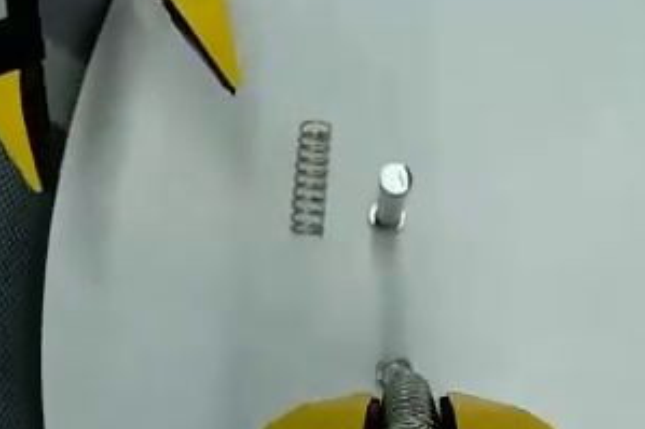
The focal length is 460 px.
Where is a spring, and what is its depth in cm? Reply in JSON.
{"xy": [316, 132], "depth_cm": 21.8}
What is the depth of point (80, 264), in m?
0.20
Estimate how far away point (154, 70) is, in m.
0.23
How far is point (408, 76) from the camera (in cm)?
23.5
